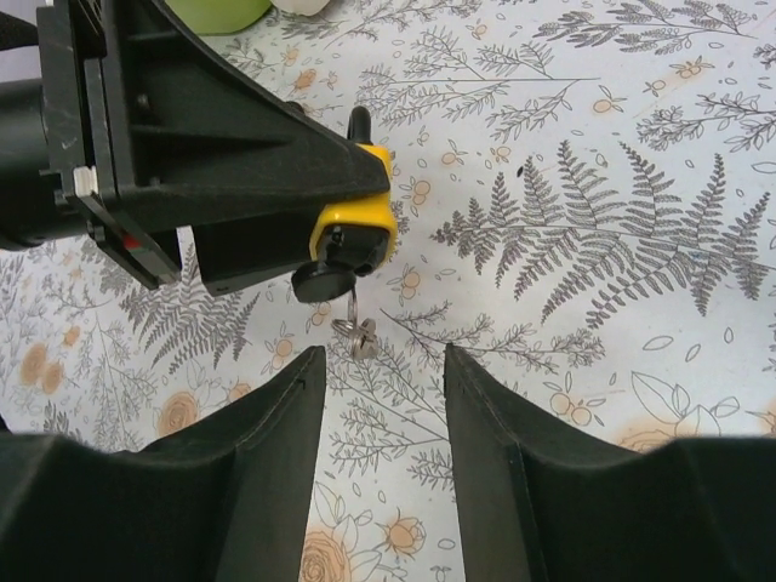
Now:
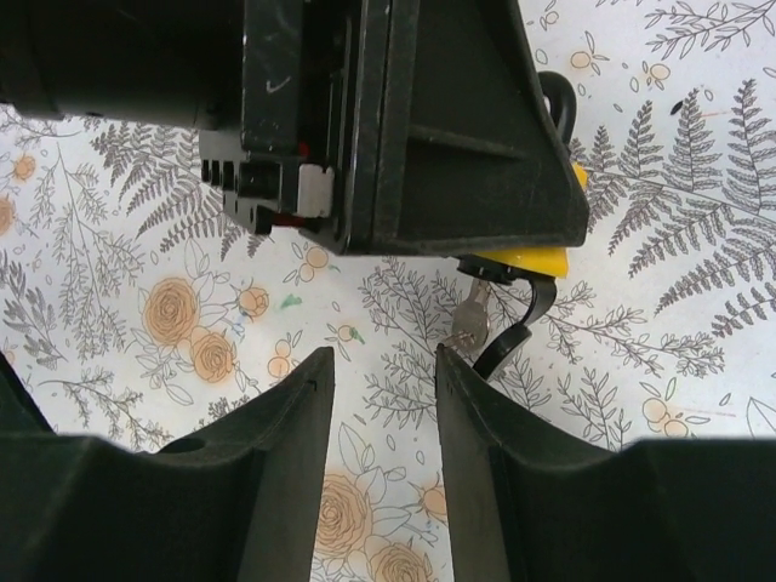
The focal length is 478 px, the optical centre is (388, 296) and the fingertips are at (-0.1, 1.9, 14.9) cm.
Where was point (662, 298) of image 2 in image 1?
[544, 310]
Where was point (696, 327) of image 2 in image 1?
[575, 326]
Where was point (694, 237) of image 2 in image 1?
[555, 257]
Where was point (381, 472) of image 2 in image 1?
[352, 519]
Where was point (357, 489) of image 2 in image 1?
[334, 541]
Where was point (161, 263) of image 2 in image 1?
[170, 383]
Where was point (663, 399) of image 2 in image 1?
[565, 392]
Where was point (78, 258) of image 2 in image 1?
[108, 396]
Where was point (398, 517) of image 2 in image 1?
[371, 559]
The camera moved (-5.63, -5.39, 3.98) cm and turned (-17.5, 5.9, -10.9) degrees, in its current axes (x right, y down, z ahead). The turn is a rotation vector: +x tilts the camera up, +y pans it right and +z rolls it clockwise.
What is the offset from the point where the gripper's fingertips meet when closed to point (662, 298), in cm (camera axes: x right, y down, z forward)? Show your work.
Match in image 1: (544, 310)
Lens distortion: small
Corrected for the turn = (544, 310) rotated by (17.5, -5.9, 10.9) degrees = (503, 188)
Disparity in x = 503 - 662 = -159 px
Pixels from centre = 503 - 388 = 115 px
Depth = (focal length * move right - pixels from centre * move ahead) / disparity = (478 * (-5.63) - 115 * 3.98) / (-159) = (-2691.14 - 457.7) / (-159) = -3148.84 / (-159) = 19.8 cm
Right of the camera: about 11.5 cm
Down from the camera: about 0.1 cm
From the fingertips = (right, down, depth) - fingertips = (11.5, 0.1, 19.8) - (-0.1, 1.9, 14.9) = (11.6, -1.8, 4.9) cm
If I closed now, would that point be between the fingertips? no
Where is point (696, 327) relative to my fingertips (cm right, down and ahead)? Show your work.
Match in image 1: (575, 326)
Lens distortion: small
Corrected for the turn = (575, 326) rotated by (17.5, -5.9, 10.9) degrees = (528, 210)
Disparity in x = 528 - 696 = -168 px
Pixels from centre = 528 - 388 = 140 px
Depth = (focal length * move right - pixels from centre * move ahead) / disparity = (478 * (-5.63) - 140 * 3.98) / (-168) = (-2691.14 - 557.2) / (-168) = -3248.34 / (-168) = 19.3 cm
Right of the camera: about 12.6 cm
Down from the camera: about 1.3 cm
From the fingertips = (right, down, depth) - fingertips = (12.6, 1.3, 19.3) - (-0.1, 1.9, 14.9) = (12.7, -0.6, 4.4) cm
If I closed now, would that point be between the fingertips? no
